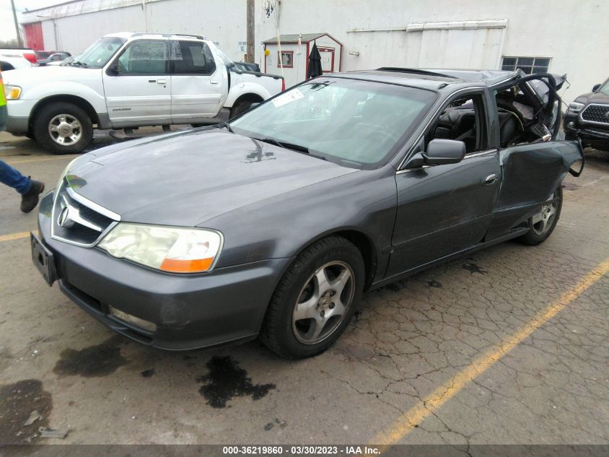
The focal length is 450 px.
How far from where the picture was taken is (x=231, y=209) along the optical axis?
222 centimetres

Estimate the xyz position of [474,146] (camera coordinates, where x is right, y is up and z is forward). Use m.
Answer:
(1.32, 0.64, 3.52)

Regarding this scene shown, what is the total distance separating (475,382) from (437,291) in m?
1.07

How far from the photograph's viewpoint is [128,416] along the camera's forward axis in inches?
85.8

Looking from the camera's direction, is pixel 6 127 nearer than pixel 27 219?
No

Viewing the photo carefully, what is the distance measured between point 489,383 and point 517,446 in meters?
0.44

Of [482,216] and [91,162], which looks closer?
[91,162]

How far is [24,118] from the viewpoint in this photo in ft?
22.3

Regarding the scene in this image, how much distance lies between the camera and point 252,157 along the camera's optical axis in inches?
113

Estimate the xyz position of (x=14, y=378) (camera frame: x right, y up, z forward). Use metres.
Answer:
(-1.51, -0.78, 2.36)

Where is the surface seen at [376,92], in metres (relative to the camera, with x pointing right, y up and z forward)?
(0.53, 1.01, 3.35)

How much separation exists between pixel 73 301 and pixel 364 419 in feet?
5.30

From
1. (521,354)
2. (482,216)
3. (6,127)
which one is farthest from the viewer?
(6,127)

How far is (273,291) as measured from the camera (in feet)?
7.48

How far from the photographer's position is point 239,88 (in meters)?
8.70

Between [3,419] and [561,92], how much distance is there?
591 inches

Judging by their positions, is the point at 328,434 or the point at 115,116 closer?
the point at 328,434

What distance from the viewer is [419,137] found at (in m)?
2.93

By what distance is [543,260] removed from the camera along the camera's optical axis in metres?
4.33

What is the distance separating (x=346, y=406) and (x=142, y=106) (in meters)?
6.78

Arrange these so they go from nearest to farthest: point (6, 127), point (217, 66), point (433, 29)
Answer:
1. point (6, 127)
2. point (217, 66)
3. point (433, 29)

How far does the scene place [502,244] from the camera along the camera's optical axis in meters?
4.67

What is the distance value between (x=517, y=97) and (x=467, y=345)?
271 centimetres
